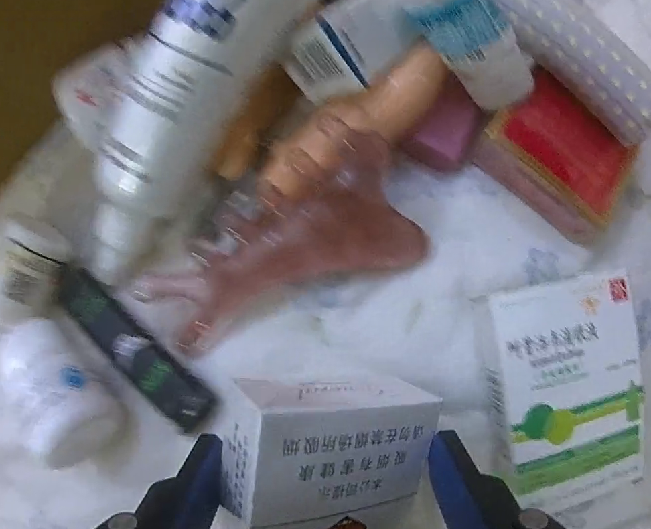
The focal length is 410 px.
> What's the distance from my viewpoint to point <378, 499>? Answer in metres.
Approx. 0.107 m.
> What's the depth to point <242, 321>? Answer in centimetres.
Approx. 15.7 cm.
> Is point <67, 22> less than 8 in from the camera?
Yes.
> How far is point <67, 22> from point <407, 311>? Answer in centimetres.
Approx. 16.9 cm.
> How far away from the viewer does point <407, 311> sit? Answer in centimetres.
Approx. 15.6 cm.
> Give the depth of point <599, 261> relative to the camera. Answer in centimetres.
Approx. 15.4 cm.
